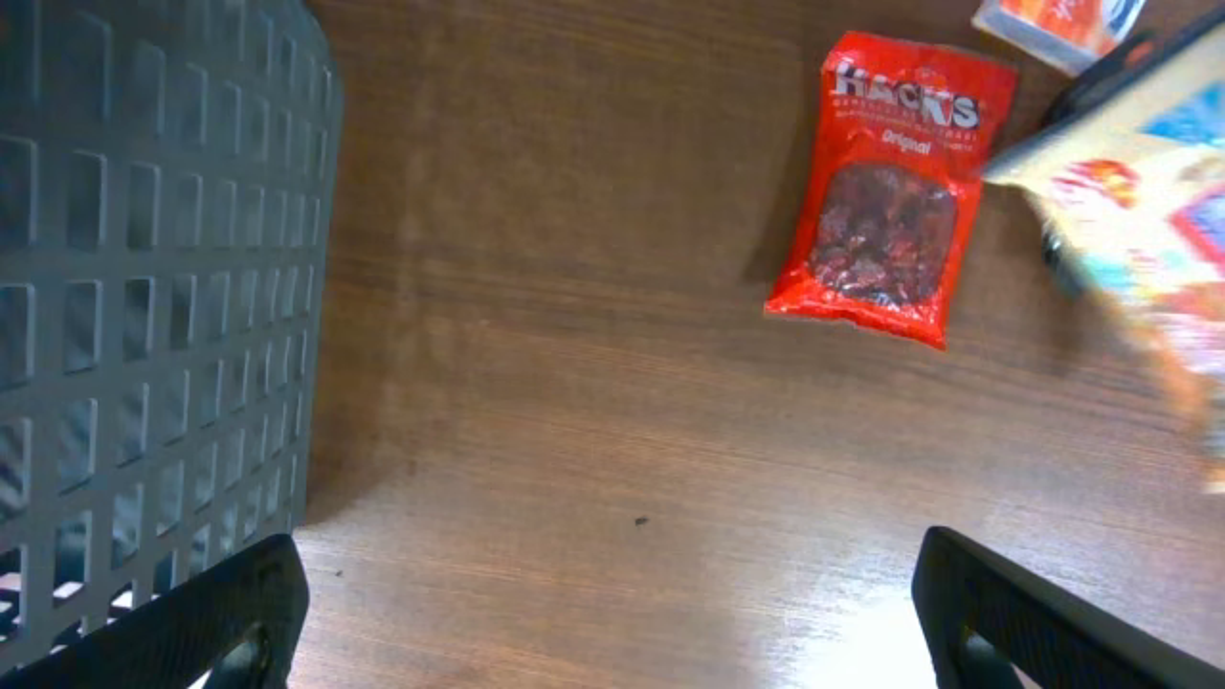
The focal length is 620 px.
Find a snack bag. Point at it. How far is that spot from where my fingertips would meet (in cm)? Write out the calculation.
Where the fingertips would meet: at (608, 565), depth ≈ 9.5 cm
Snack bag: at (915, 96), depth ≈ 34.6 cm
Ahead = object depth − fingertip depth = 34.6 − 9.5 = 25.1 cm
Right of the fingertips ≈ 17.0 cm
Down from the fingertips ≈ -17.4 cm
Straight-line distance = √(ahead² + right² + down²) = √(25.1² + 17.0² + (-17.4)²) = 35.0 cm
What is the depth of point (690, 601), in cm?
41.3
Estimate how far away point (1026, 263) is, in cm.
38.2
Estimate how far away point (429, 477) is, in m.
0.404
